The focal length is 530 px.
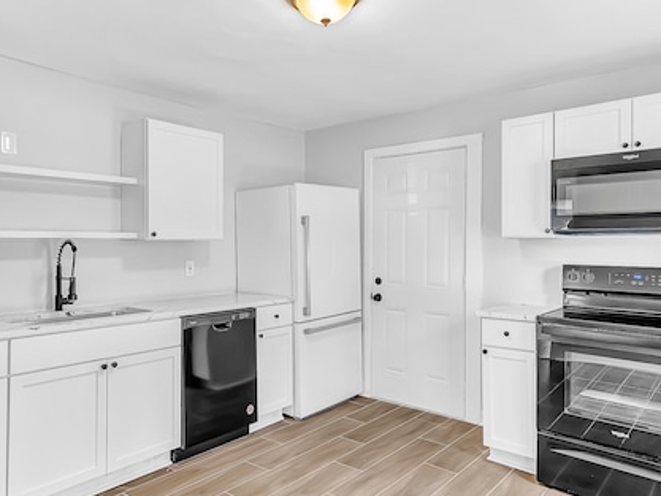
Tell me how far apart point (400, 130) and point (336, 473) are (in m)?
2.60

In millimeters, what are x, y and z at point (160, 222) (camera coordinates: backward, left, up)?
(-3301, 1083, 162)

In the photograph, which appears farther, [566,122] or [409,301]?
[409,301]

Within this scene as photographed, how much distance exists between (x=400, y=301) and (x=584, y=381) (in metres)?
1.65

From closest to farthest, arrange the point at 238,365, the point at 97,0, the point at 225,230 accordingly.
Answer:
the point at 97,0 → the point at 238,365 → the point at 225,230

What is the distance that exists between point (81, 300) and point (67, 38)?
1.53 meters

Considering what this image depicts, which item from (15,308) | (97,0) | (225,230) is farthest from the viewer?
(225,230)

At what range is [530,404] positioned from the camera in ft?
10.2

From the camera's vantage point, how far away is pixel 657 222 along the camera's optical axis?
282 centimetres

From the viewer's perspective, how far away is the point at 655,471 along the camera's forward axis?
8.73ft

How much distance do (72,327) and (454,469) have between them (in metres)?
2.30

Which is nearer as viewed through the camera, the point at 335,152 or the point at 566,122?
the point at 566,122

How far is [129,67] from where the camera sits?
303 cm

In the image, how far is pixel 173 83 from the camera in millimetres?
3339

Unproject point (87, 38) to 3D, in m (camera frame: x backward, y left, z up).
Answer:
(-2.60, 1.23, 1.06)

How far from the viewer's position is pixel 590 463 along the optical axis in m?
2.84

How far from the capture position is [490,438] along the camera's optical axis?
327cm

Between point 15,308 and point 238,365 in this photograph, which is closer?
point 15,308

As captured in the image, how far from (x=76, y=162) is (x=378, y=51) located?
6.38 feet

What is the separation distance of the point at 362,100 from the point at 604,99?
156 centimetres

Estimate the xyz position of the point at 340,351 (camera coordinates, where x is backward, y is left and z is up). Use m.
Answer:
(-4.30, -0.07, -0.83)

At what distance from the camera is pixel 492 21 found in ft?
8.16

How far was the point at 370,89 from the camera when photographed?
140 inches
